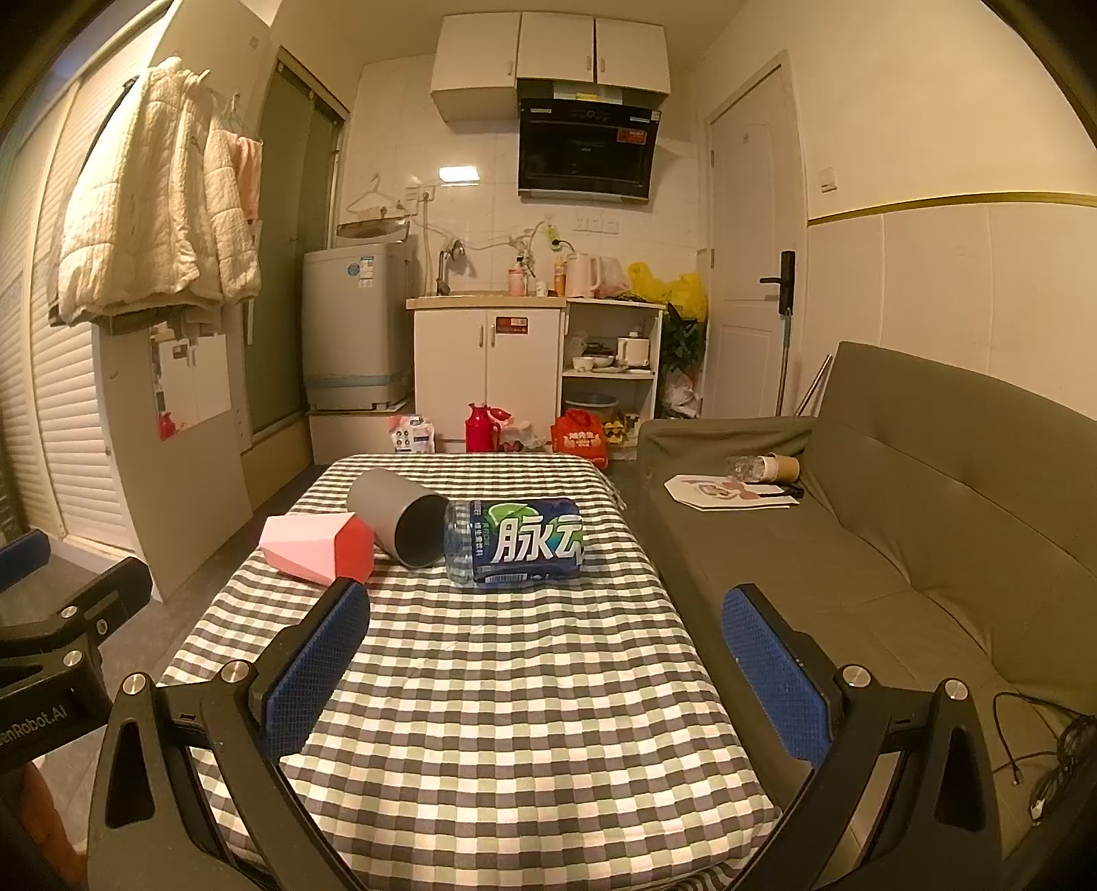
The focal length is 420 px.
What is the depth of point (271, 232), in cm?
137.0
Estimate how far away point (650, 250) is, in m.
2.14
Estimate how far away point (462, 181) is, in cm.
198.3
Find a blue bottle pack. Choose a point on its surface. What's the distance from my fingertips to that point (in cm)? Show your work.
Where the fingertips would meet: pixel (551, 576), depth ≈ 12.9 cm
Blue bottle pack: pixel (515, 543), depth ≈ 32.6 cm
Ahead = object depth - fingertip depth = 32.6 - 12.9 = 19.7 cm
Right of the fingertips ≈ -2.6 cm
Down from the fingertips ≈ 2.8 cm
Total distance = √(ahead² + right² + down²) = √(19.7² + (-2.6)² + 2.8²) = 20.1 cm
